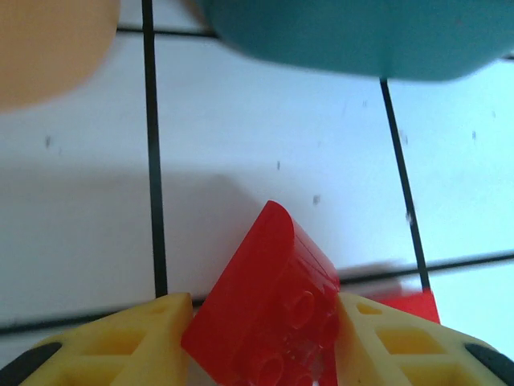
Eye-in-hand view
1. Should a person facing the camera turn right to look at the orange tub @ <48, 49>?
Yes
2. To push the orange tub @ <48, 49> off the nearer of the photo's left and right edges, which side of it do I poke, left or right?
Right
